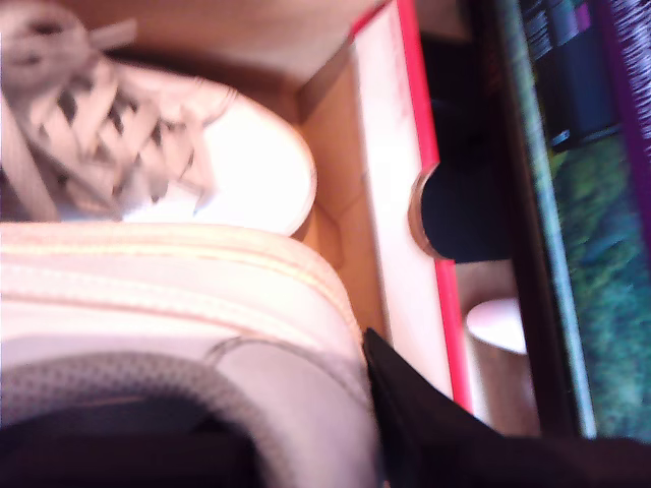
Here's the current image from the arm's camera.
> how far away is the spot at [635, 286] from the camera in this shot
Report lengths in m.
Maybe 0.189 m.
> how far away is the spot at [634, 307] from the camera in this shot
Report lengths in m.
Maybe 0.190 m.
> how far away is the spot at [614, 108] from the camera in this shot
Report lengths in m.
Maybe 0.194 m.
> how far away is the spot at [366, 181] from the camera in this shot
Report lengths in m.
Maybe 0.233 m.
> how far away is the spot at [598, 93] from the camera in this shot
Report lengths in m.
Maybe 0.199 m.
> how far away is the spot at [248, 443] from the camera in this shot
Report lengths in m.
Maybe 0.064 m.
